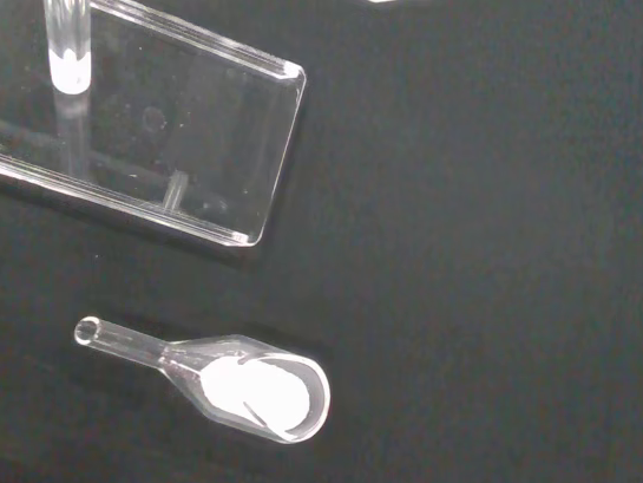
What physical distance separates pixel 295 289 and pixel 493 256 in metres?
0.106

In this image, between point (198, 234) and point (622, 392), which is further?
point (622, 392)

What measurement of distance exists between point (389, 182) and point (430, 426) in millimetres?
118

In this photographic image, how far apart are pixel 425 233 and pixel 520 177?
0.218ft

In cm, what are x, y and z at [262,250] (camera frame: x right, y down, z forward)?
(-2.7, 0.4, 32.7)

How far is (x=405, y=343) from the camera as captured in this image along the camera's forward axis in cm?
33.7

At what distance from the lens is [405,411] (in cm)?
32.8

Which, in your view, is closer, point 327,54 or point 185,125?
point 185,125

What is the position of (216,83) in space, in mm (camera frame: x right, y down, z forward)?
(-50, -75, 342)

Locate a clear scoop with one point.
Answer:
[250,386]

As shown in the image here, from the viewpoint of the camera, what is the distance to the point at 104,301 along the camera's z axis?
0.301m

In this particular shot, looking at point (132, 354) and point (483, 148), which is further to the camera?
point (483, 148)

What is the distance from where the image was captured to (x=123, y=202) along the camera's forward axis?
313mm

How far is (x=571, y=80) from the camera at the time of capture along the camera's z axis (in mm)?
409

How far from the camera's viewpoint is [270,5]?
363mm

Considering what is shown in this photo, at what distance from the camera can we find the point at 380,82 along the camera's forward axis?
14.60 inches

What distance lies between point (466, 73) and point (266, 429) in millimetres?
215

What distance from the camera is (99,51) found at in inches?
12.91
